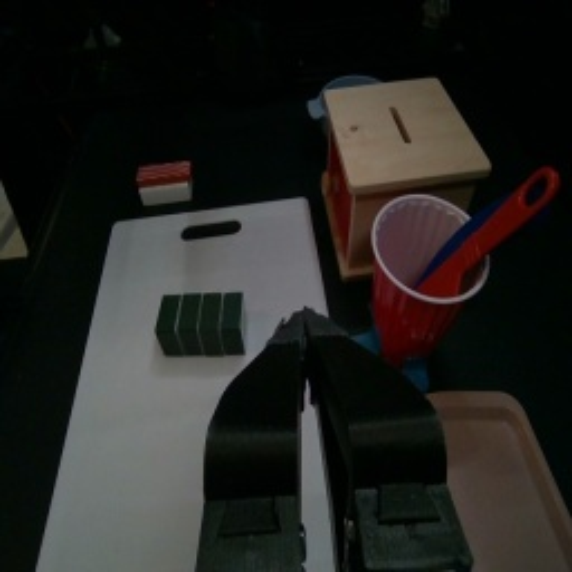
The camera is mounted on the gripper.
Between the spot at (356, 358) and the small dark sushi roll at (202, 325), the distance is 28.7 centimeters.
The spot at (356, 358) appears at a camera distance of 9.7 centimeters.
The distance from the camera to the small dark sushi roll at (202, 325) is 36.2 centimeters.
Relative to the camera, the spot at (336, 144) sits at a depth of 39.8 centimeters.
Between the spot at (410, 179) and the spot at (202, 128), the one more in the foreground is the spot at (410, 179).
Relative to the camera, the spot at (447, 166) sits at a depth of 36.3 centimeters.
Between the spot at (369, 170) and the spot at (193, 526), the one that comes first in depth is the spot at (193, 526).
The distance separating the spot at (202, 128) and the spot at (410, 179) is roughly 42.2 centimeters.
